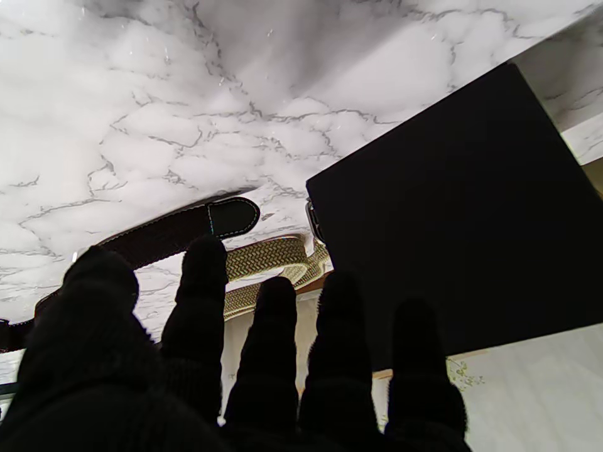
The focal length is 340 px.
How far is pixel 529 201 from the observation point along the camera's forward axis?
0.649 ft

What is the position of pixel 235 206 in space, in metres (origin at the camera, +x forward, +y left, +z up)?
(0.264, 0.052, 0.015)

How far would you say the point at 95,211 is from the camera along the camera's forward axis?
0.22 m

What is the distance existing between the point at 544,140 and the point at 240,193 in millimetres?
184

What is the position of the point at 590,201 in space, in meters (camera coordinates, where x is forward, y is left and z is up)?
(0.186, -0.139, 0.011)

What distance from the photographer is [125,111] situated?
155mm

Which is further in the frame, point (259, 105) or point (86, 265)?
point (259, 105)

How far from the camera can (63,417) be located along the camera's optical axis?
0.05 m

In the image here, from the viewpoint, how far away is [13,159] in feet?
0.52

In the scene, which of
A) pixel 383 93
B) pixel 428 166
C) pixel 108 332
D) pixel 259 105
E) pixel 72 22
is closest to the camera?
pixel 108 332

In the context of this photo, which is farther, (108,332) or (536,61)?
(536,61)

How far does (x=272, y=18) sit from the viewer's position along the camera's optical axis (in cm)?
14.0

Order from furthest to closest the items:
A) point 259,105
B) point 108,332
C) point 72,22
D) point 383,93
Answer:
point 383,93, point 259,105, point 72,22, point 108,332

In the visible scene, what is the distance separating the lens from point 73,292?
6.5 cm

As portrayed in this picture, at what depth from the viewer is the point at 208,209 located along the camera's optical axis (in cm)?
25.6

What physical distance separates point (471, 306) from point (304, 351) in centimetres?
50.6

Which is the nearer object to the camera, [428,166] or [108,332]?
[108,332]

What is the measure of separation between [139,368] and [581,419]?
611 mm

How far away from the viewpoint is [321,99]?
0.19 m

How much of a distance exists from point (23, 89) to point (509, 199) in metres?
0.24

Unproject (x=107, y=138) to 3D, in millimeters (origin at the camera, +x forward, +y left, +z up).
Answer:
(166, 99, 45)

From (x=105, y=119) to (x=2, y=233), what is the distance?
0.14 meters

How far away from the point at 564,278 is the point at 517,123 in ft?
0.28
